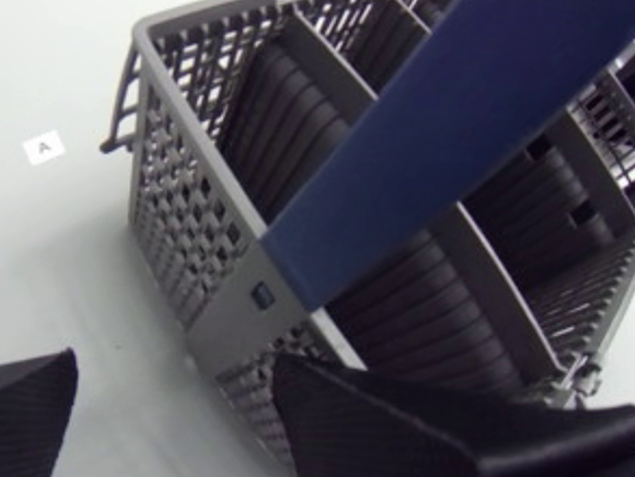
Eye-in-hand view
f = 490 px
In this picture, how far from the camera is pixel (72, 107)?
(a) 4.9 inches
(b) 8.7 inches
(b)
In this picture, how far from the camera is pixel (330, 92)?
(a) 28.9 inches
(b) 6.3 inches
(c) 3.0 inches
(d) 13.5 inches
(b)
In this picture, how far from the camera is pixel (222, 426)?
(a) 11.9 inches
(b) 7.6 inches
(b)
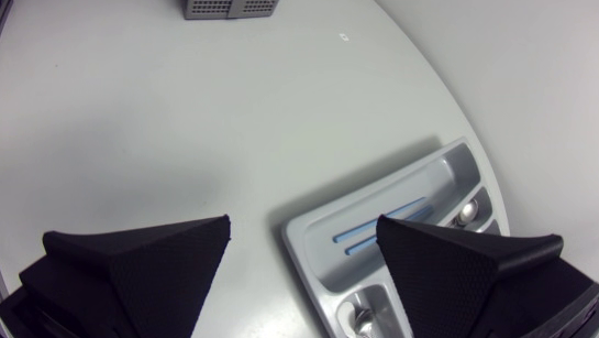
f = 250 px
In this picture, how far from the camera is pixel (444, 71)?
(a) 9.9 inches
(b) 21.1 inches
(b)
In this picture, how far from the camera is pixel (317, 83)?
(a) 13.2 inches
(b) 21.0 inches
(a)
In this picture, how far from the camera is pixel (261, 130)?
(a) 16.0 inches
(b) 10.8 inches
(b)
